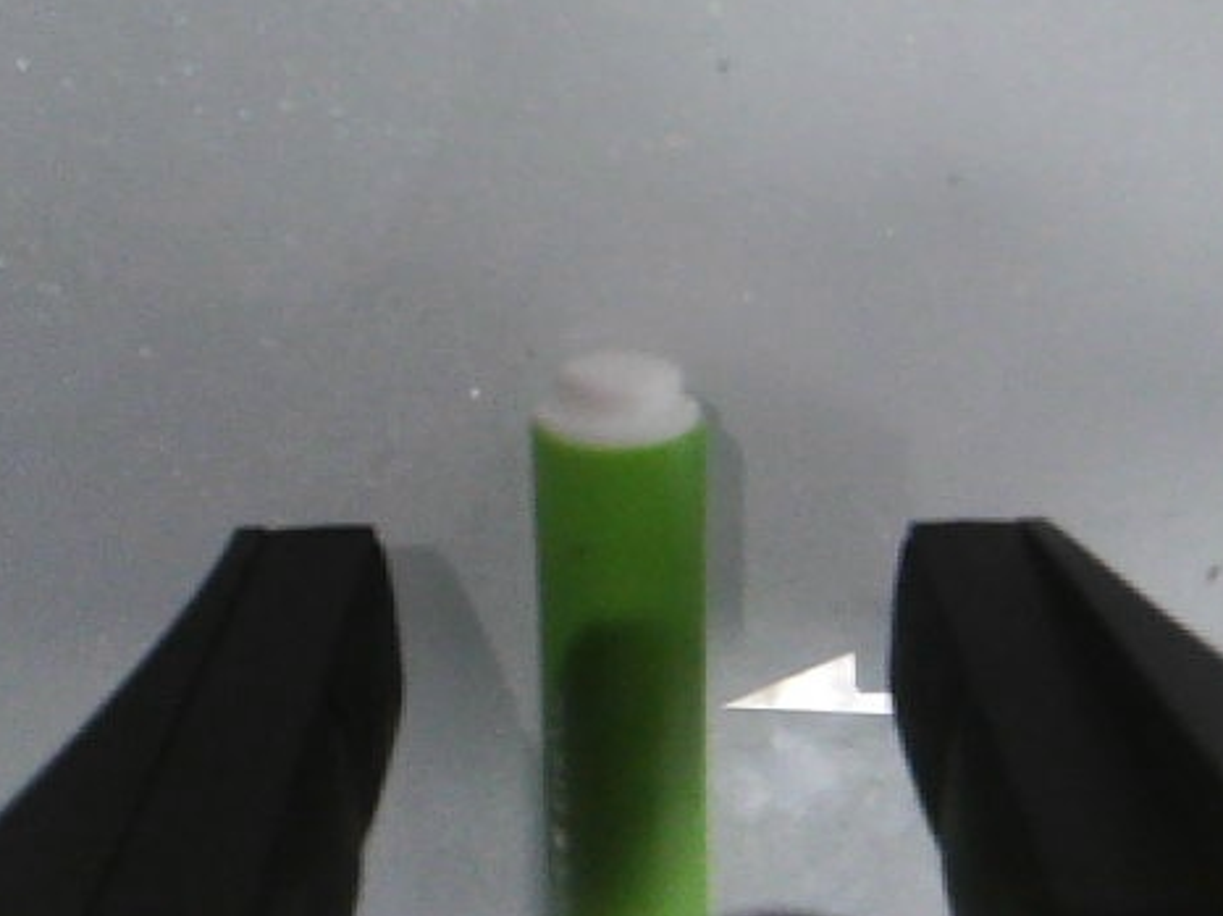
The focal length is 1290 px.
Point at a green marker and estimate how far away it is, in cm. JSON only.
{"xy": [618, 431], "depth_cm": 11.5}
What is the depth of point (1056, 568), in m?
0.101
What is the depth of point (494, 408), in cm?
12.5
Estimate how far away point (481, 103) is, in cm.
12.1
